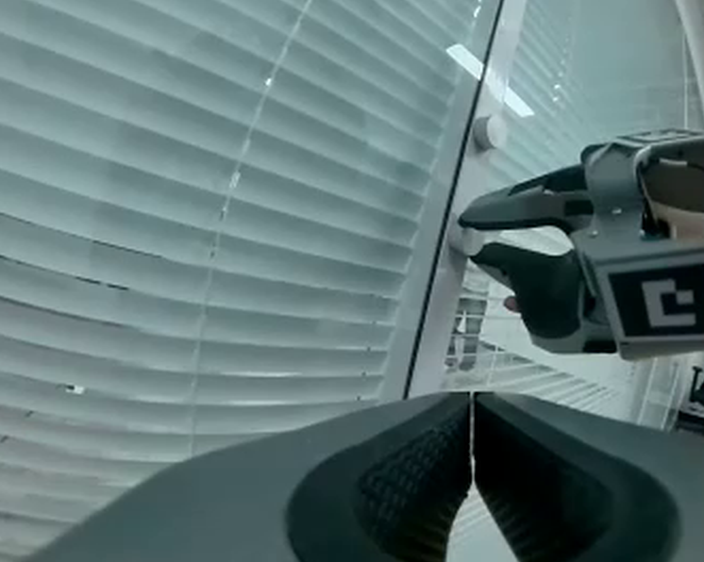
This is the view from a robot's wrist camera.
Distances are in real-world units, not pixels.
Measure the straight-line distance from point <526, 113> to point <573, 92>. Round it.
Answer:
About 6 inches, straight-line.
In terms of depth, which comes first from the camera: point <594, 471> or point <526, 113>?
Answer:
That's point <594, 471>.
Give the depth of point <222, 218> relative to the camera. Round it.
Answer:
That's 8 inches.
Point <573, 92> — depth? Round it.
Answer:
It's about 14 inches away.
